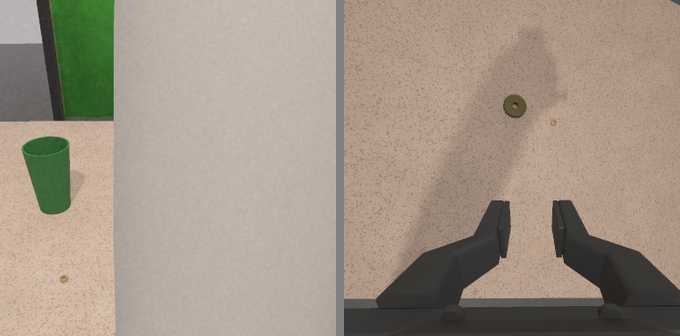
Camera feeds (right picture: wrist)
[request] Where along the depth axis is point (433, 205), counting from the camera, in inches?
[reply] Looks like 10.9 inches.
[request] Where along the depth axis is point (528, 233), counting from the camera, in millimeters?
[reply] Close to 294 millimeters.
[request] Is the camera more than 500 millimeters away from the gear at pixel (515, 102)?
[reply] No.
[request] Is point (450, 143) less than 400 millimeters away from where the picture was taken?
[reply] Yes.
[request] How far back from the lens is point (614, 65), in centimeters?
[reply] Depth: 33.7 centimeters.
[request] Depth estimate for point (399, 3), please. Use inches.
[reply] Looks like 11.3 inches.
